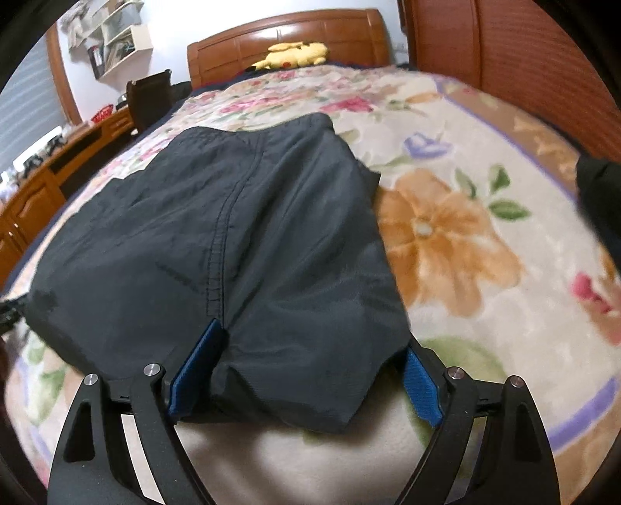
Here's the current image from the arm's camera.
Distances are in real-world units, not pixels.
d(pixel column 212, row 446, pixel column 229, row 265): 0.11m
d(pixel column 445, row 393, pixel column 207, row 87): 1.85m
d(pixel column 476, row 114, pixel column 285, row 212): 0.42m
